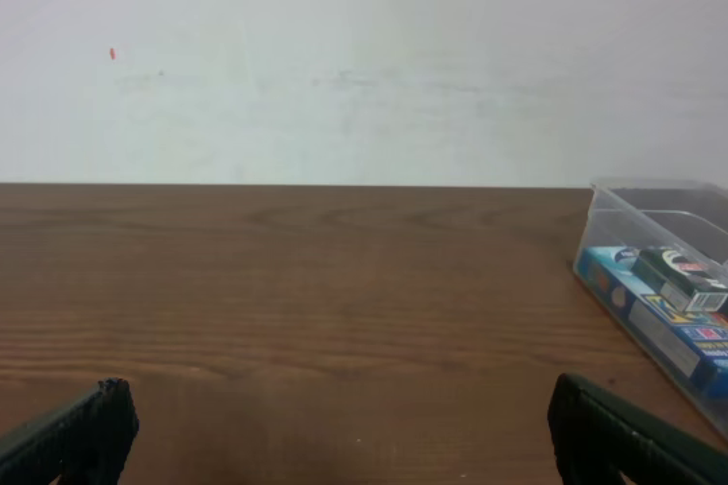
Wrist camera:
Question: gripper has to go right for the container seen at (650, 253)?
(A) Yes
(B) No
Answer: A

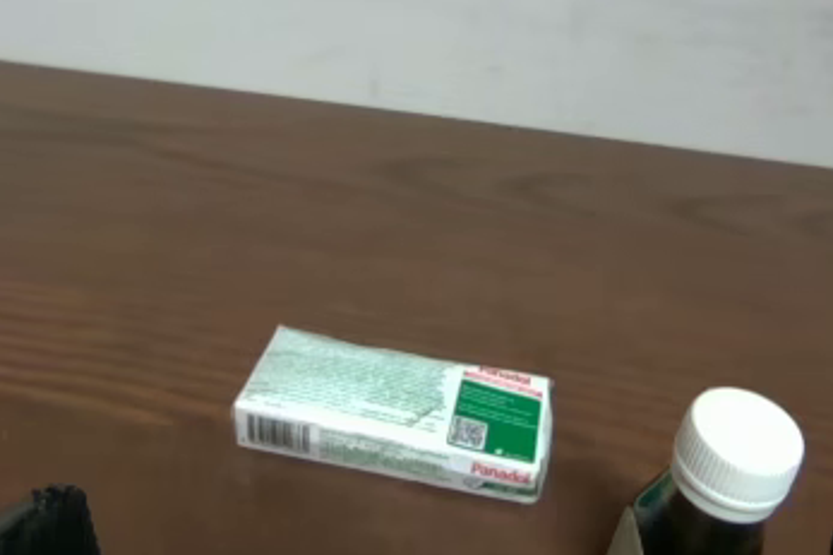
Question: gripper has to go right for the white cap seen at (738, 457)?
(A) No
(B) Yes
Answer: B

